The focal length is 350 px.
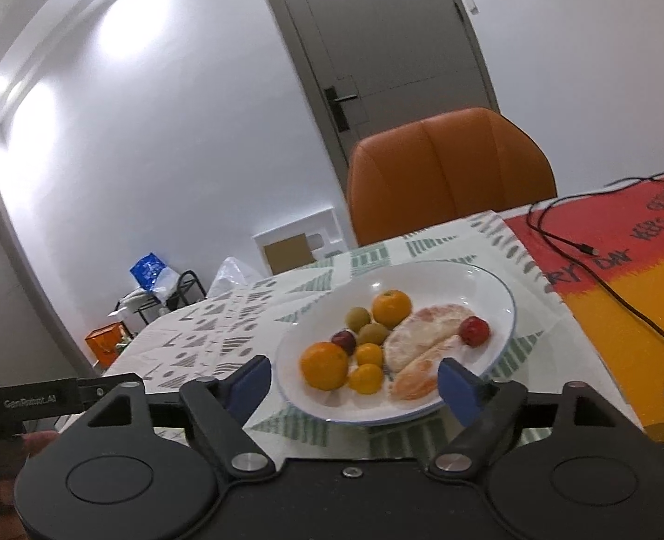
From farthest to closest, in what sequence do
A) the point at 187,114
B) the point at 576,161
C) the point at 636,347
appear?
the point at 187,114
the point at 576,161
the point at 636,347

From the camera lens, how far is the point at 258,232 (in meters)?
1.84

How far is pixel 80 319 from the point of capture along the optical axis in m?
2.26

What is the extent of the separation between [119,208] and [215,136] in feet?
2.63

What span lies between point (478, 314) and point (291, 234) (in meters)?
1.57

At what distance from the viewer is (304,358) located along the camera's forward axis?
276 mm

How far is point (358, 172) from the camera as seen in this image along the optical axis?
72.2cm

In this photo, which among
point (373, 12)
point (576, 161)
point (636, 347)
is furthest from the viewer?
point (373, 12)

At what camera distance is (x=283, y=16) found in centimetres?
135.7

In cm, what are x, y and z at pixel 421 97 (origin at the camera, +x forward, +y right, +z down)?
(146.9, 41.3, -82.4)

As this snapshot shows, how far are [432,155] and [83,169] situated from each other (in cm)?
212.8

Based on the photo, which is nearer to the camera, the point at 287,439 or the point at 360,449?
the point at 360,449

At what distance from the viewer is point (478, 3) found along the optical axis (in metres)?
1.07

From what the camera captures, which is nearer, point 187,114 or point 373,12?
point 373,12

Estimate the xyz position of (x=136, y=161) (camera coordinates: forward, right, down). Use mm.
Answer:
(1720, -1144, -631)

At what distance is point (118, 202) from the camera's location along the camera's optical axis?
183.4 cm

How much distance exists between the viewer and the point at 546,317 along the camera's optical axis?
0.792 ft

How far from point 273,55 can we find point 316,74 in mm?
240

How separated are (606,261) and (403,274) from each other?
0.23 meters

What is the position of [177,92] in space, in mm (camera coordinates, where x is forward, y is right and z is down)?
(1546, -833, -942)

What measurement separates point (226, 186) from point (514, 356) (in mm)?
1746

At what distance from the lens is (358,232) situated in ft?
2.29

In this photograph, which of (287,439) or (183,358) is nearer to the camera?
(287,439)
